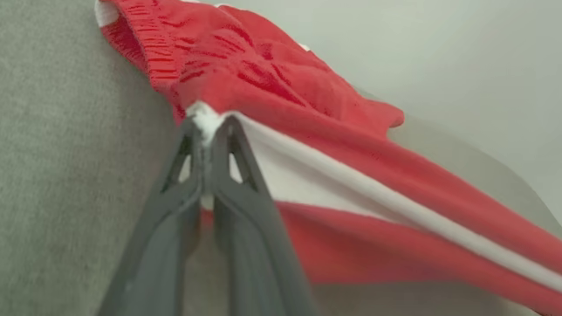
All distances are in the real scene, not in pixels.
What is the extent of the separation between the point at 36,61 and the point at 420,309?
0.256 meters

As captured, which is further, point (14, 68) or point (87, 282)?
point (14, 68)

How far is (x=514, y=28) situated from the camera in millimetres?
654

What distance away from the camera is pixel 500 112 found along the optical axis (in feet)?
2.565

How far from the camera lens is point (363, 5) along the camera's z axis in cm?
56.9

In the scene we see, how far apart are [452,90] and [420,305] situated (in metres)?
0.515

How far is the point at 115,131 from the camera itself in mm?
191

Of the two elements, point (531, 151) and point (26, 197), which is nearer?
point (26, 197)

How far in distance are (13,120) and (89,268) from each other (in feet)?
0.225

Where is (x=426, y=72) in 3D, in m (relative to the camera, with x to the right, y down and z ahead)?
(0.216, -0.130, 0.680)

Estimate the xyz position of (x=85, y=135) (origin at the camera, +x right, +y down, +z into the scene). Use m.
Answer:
(-0.086, -0.009, 0.177)

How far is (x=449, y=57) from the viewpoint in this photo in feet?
2.189

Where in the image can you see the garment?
(340, 152)

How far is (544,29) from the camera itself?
2.196 feet

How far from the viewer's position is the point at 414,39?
0.628 meters

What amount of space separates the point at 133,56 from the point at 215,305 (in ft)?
0.452

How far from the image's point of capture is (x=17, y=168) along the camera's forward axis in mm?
148
